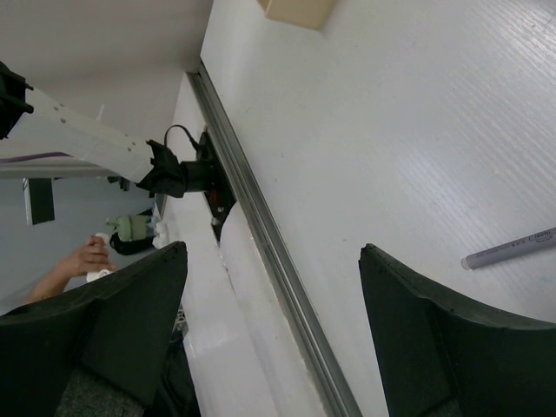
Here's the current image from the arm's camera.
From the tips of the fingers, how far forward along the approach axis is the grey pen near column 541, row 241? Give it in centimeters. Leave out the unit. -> 4.5
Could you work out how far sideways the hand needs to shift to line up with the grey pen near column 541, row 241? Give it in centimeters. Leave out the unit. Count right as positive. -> 17.3
